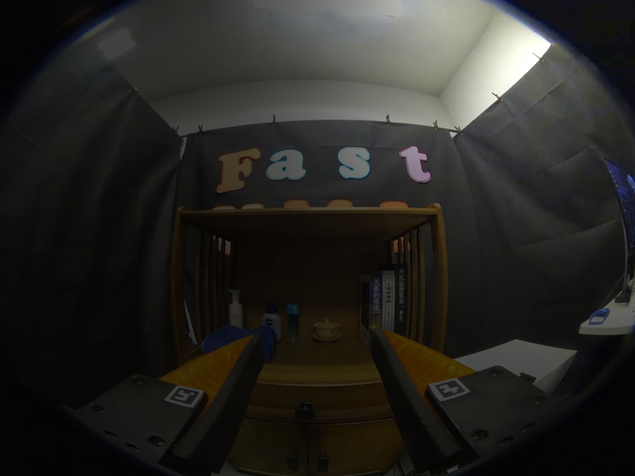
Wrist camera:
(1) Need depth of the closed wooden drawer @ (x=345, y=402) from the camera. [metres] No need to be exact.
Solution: The camera is 0.38 m from the closed wooden drawer @ (x=345, y=402).
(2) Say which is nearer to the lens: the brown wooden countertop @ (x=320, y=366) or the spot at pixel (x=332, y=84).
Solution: That would be the brown wooden countertop @ (x=320, y=366).
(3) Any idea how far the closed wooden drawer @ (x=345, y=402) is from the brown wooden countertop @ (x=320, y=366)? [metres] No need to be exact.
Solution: They're about 0.14 m apart.
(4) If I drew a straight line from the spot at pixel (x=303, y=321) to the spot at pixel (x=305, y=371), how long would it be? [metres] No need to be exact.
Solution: My estimate is 0.30 m.
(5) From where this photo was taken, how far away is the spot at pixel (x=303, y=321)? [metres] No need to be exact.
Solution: It's 0.76 m away.
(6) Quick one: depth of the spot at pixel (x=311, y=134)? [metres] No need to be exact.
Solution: Somewhere near 1.20 m.
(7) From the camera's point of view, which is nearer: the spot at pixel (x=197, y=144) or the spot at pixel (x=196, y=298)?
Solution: The spot at pixel (x=196, y=298), it seems.
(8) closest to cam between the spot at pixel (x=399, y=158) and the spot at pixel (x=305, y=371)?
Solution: The spot at pixel (x=305, y=371), I think.
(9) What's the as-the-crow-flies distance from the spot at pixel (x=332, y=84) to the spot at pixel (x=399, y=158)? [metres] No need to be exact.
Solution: ~1.18 m
